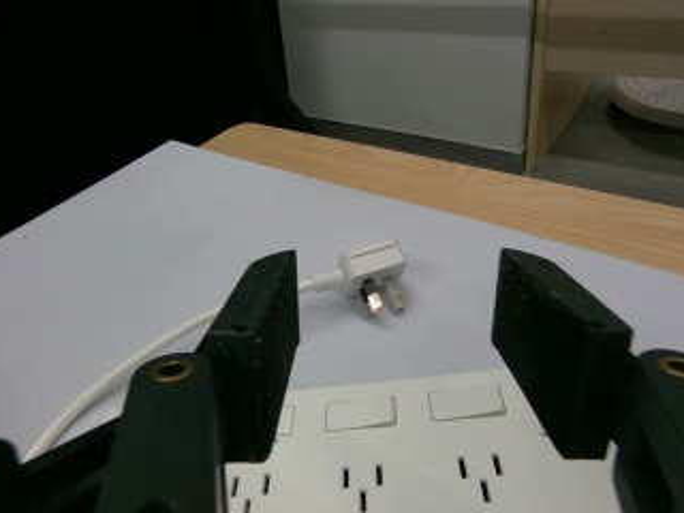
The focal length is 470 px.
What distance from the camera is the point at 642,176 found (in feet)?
4.257

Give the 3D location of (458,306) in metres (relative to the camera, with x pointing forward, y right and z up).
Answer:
(0.260, 0.066, -0.028)

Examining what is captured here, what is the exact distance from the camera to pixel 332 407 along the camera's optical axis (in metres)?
0.197

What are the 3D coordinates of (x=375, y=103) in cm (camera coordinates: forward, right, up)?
(156.1, 11.3, 51.5)

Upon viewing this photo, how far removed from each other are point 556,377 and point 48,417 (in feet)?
0.884

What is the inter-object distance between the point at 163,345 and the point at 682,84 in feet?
5.958

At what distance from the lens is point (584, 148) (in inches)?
57.27

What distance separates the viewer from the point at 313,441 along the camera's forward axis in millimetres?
187

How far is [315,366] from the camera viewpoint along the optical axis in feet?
0.811

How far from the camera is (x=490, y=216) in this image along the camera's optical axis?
34.8 cm

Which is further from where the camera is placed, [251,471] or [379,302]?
[379,302]

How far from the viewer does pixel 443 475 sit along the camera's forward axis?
0.167 m

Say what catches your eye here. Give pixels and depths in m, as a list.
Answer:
- plug [372,274]: 0.255 m

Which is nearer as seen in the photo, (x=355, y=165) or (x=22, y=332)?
(x=22, y=332)

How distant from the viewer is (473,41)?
1.267 meters

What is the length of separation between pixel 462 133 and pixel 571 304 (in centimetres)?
146.9

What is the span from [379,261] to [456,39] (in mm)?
1239

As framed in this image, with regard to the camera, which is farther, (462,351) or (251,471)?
(462,351)
